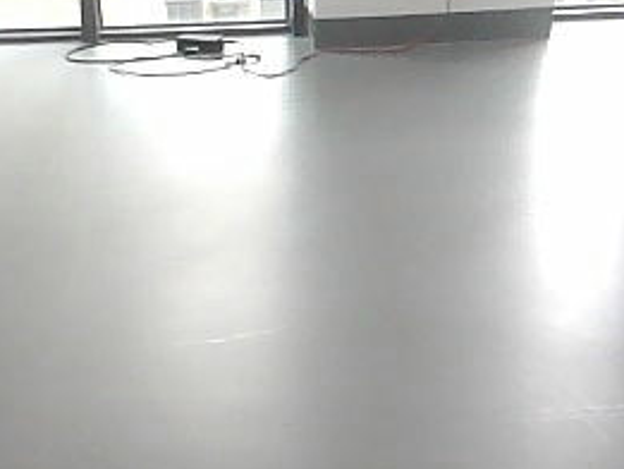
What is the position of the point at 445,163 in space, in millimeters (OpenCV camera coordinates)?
(363, -190, 3256)

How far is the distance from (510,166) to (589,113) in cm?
58.5

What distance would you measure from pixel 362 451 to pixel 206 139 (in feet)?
6.106

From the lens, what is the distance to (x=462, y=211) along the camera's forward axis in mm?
2905

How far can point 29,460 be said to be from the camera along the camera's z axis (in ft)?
5.896

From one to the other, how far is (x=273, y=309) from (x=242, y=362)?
249mm

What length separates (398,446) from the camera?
185.5 cm

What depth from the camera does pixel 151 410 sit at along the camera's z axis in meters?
1.957

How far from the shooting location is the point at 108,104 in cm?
399.1

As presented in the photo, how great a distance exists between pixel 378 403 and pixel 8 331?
2.509 ft

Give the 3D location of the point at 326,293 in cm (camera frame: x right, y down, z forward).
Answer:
(3.1, 12.1, 244.7)

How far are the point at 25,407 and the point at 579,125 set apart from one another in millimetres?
2139

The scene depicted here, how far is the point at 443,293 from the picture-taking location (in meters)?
2.439

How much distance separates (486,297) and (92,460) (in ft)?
3.115

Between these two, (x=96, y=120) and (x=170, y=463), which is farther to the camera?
(x=96, y=120)

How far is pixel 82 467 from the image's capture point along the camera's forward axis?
1.774m

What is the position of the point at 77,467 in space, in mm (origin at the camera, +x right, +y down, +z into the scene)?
(-360, 359, 1775)

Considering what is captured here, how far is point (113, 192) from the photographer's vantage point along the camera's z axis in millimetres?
3095

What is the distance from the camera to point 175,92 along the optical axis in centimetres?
411.0
